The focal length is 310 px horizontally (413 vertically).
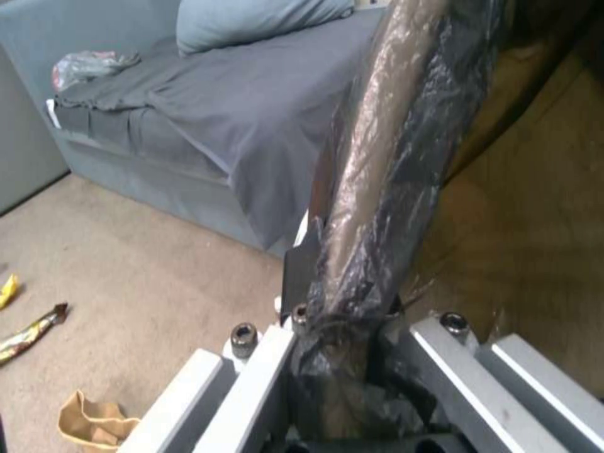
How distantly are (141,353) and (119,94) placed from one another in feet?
1.971

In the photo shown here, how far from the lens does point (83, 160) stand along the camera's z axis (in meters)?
1.338

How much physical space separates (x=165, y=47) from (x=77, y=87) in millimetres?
401

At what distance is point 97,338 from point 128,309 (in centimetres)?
7.9

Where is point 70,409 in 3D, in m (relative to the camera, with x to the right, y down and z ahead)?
(-0.405, 0.240, 0.535)

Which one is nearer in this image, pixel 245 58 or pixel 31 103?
pixel 245 58

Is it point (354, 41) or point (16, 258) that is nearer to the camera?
point (354, 41)

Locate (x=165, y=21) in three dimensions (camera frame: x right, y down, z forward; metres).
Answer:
(-0.721, -0.825, 1.622)

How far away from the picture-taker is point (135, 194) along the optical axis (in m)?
1.149

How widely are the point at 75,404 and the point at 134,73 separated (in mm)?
905

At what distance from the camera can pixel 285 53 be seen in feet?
2.785

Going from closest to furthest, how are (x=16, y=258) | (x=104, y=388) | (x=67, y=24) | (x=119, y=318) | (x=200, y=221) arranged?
1. (x=104, y=388)
2. (x=119, y=318)
3. (x=200, y=221)
4. (x=16, y=258)
5. (x=67, y=24)

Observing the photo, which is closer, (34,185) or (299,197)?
(299,197)

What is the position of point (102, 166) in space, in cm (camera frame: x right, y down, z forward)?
(-79.4, -18.6, 122.0)

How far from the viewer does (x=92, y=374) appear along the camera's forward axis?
658 mm

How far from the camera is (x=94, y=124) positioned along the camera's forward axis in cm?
98.1

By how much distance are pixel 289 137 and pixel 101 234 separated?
2.772ft

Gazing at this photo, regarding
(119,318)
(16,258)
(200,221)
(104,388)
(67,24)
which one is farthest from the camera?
(67,24)

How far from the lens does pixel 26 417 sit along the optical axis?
2.055ft

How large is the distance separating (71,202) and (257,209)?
46.20 inches

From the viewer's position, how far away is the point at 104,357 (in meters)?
0.682

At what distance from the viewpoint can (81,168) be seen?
141.5 centimetres

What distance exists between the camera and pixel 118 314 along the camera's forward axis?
2.535 feet
